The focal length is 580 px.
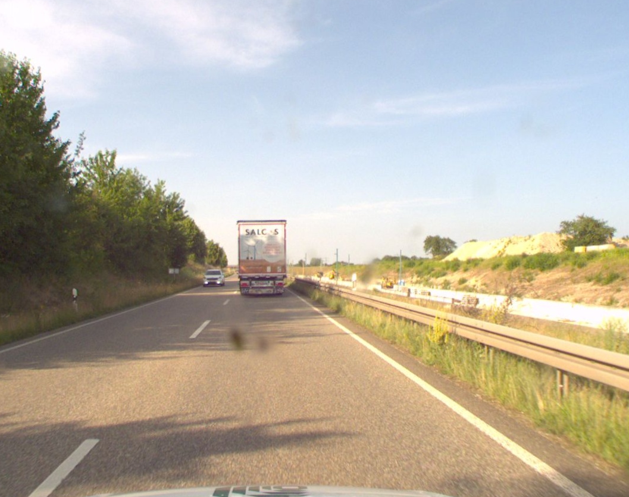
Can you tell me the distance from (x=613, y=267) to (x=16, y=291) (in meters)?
78.6

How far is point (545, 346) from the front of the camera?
6575 mm

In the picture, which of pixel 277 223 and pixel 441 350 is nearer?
pixel 441 350

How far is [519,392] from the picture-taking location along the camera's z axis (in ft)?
20.8

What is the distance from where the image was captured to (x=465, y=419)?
5.91 metres

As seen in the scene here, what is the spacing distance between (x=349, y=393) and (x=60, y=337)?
9072mm

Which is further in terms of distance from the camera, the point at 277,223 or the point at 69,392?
the point at 277,223

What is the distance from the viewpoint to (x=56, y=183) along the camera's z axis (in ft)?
80.4

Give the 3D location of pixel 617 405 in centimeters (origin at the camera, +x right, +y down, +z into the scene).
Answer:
(274, 143, 561)

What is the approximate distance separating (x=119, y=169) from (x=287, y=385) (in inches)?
1671

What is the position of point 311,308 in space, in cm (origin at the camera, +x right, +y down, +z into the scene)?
(-26, 230, 2242)

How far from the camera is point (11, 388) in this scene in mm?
7293

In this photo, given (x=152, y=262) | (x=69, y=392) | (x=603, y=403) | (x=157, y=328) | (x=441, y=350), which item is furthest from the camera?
(x=152, y=262)

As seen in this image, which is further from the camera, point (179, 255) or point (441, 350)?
point (179, 255)

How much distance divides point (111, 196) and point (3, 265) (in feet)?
76.3

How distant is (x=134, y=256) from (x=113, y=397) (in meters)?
37.0

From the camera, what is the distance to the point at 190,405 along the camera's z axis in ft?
21.2

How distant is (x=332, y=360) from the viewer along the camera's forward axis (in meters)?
9.64

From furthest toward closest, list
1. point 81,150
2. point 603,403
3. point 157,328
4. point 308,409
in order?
point 81,150, point 157,328, point 308,409, point 603,403

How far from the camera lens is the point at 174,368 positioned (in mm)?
8733

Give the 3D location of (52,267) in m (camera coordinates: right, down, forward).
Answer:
(-12.85, 0.91, 26.74)

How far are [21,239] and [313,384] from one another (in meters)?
17.7

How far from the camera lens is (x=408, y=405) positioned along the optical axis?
6.49 m
